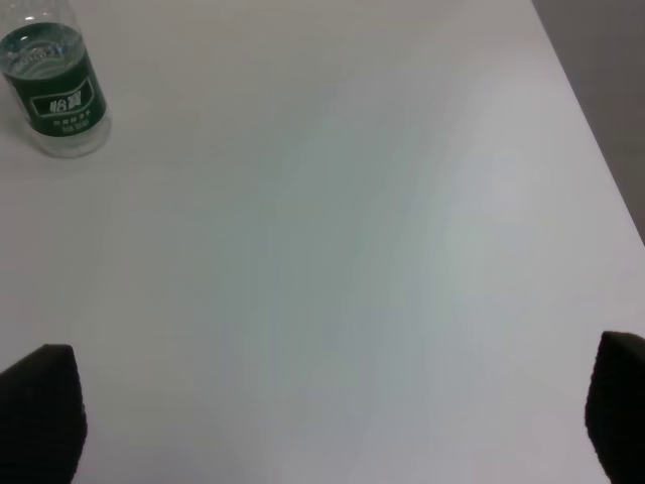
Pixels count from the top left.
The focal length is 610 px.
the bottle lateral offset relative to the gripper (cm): 18 to the left
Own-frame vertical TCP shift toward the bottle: up
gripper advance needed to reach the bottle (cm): 32
